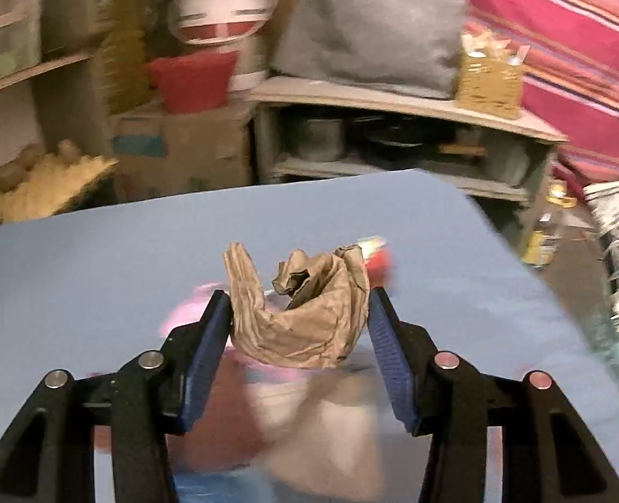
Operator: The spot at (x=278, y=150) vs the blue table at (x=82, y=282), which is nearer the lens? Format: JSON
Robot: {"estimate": "blue table at (x=82, y=282)"}
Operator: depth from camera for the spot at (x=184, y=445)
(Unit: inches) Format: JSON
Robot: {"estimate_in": 7.0}
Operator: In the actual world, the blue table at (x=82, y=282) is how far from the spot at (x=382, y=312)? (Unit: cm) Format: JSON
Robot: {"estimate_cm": 32.5}
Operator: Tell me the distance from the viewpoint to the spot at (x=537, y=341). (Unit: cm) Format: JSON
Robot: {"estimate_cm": 24.9}
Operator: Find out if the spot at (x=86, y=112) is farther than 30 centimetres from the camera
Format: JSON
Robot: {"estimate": true}
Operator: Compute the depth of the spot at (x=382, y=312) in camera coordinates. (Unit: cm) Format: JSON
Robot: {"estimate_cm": 10.2}
